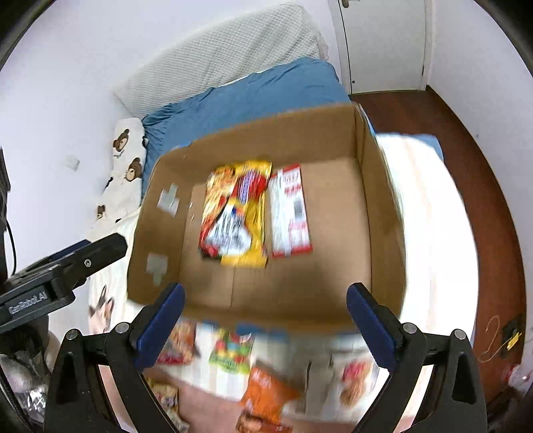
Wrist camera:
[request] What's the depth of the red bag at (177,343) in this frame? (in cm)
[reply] Approximately 29.5 cm.
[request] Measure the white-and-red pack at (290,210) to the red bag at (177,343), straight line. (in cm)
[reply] Approximately 29.7 cm.
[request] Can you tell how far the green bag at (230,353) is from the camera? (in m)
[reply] Approximately 0.260 m.
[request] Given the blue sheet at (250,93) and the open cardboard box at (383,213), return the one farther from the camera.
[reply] The blue sheet.
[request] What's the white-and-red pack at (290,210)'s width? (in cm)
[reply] Approximately 5.2 cm.
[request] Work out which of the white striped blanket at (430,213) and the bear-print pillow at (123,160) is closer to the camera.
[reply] The white striped blanket.
